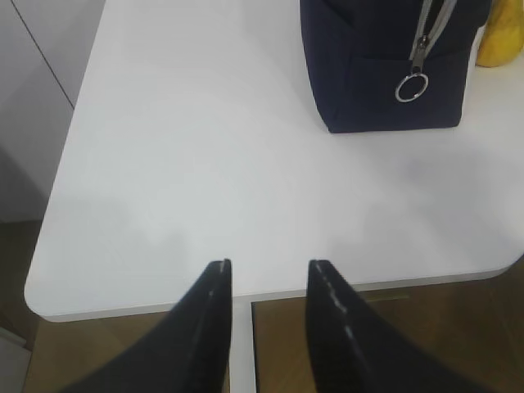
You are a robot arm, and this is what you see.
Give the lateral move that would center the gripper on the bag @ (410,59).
Right by 12.6 cm.

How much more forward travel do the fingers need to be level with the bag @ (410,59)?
27.4 cm.

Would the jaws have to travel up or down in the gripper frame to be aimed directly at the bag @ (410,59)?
Up.

